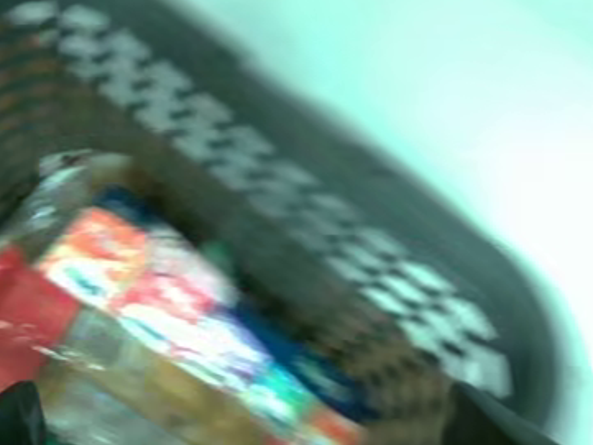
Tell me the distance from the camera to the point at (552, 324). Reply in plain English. About 32.6 centimetres from the camera.
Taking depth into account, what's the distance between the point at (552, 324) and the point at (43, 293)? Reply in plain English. Just about 31.7 centimetres.
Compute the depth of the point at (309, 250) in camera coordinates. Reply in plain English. That's 39.9 centimetres.
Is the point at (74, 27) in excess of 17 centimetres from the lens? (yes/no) yes
